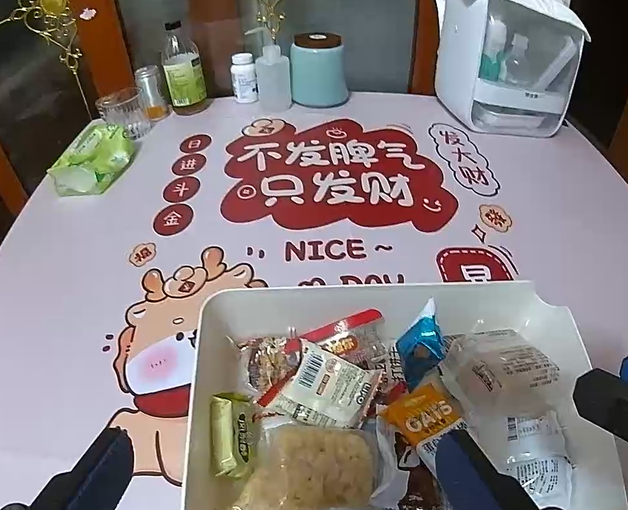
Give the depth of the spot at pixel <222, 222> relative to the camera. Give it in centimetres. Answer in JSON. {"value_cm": 48.7}
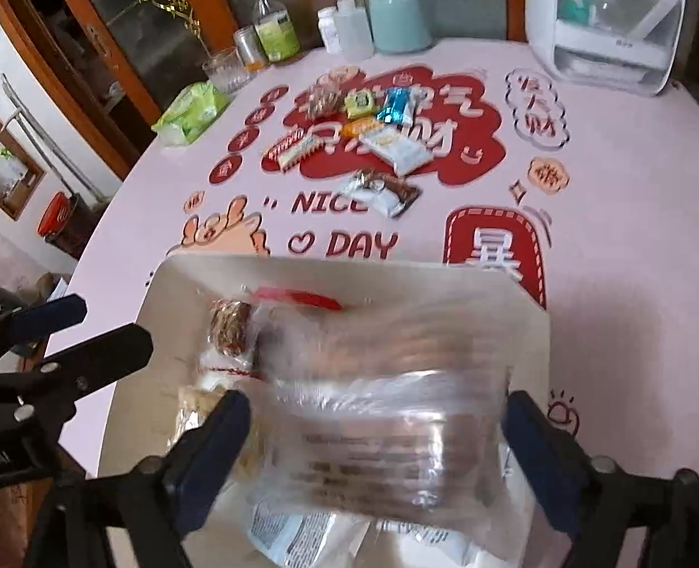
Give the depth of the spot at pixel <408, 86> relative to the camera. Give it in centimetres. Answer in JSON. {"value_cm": 46.0}
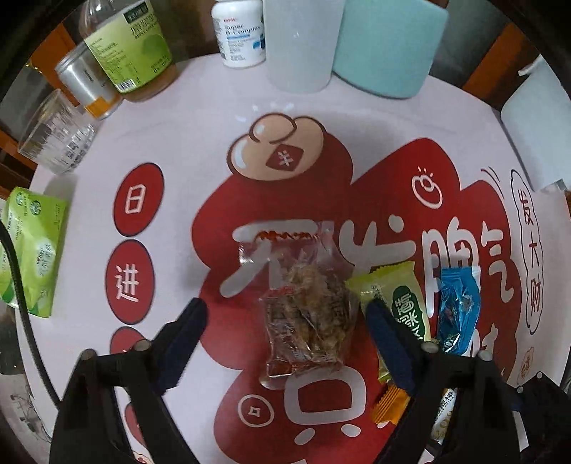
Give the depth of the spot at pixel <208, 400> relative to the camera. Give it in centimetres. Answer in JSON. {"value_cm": 11.4}
